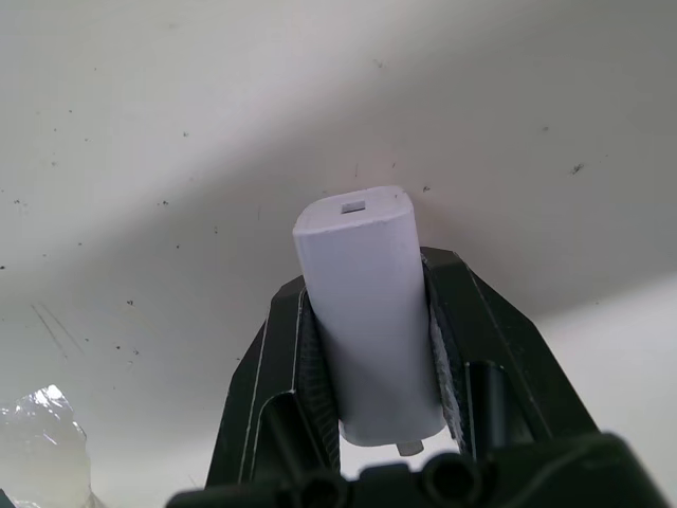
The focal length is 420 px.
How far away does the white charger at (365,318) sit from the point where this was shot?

about 7.5 cm

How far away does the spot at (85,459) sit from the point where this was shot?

about 15.8 cm

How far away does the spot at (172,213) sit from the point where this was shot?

about 10.8 cm

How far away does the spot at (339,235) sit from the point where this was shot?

about 7.3 cm

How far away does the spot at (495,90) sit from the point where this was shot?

about 8.5 cm

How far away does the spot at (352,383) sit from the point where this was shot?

about 7.9 cm

